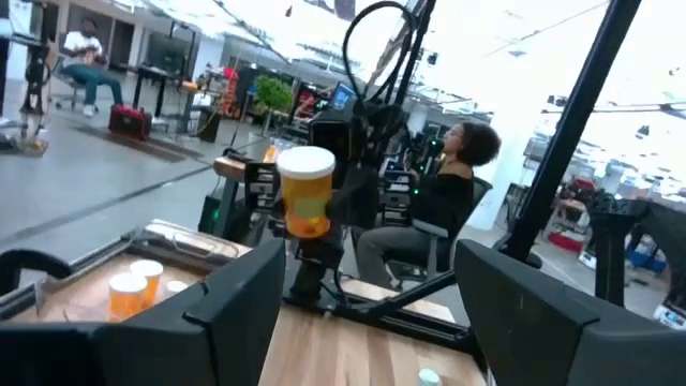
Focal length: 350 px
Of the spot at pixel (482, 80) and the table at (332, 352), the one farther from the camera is the spot at pixel (482, 80).
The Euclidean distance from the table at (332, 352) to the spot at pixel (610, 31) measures 71 centimetres.
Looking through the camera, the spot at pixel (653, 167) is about 414 centimetres away.
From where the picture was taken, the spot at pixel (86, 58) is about 464 centimetres away.
